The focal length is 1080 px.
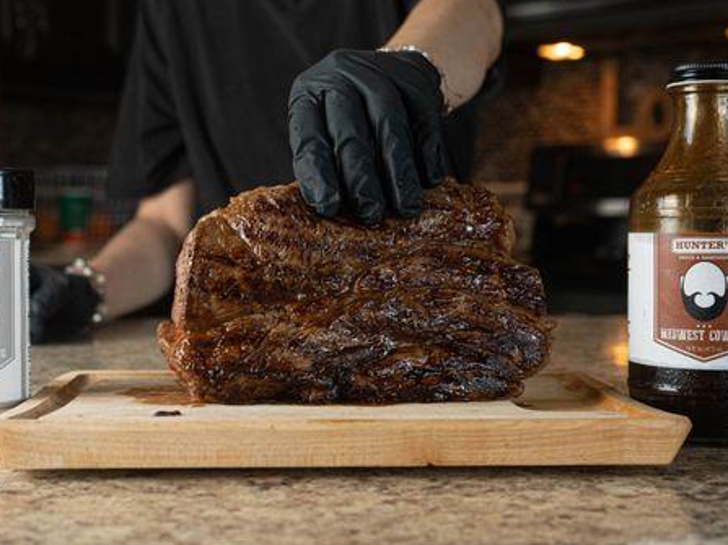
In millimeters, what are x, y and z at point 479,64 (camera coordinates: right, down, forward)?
(165, -297, 1544)

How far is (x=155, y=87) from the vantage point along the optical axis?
2191 millimetres

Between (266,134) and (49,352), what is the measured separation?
76cm

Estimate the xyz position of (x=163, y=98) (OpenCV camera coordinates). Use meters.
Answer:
(-0.41, -0.35, 2.19)

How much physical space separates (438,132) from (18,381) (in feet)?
1.44

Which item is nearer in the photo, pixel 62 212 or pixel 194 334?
pixel 194 334

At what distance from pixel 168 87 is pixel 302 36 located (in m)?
0.34

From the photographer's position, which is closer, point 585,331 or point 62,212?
point 585,331

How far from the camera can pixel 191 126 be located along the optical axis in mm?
2111

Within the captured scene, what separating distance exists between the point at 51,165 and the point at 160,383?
11.6 ft

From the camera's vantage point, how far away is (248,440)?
733mm

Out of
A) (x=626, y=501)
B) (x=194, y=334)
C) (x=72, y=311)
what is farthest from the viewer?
(x=72, y=311)

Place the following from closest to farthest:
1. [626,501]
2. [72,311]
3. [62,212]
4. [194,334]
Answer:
[626,501] → [194,334] → [72,311] → [62,212]

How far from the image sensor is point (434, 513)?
0.64 meters

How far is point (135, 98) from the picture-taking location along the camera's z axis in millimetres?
2202

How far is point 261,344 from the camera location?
2.92 feet

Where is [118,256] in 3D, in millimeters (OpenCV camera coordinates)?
(-442, -29, 1950)

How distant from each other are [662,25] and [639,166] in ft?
1.52

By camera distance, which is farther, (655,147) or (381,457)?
(655,147)

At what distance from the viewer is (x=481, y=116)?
13.6 ft

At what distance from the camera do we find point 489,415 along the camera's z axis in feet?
2.51

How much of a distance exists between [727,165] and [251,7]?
1416 millimetres

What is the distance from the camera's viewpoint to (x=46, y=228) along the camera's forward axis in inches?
162
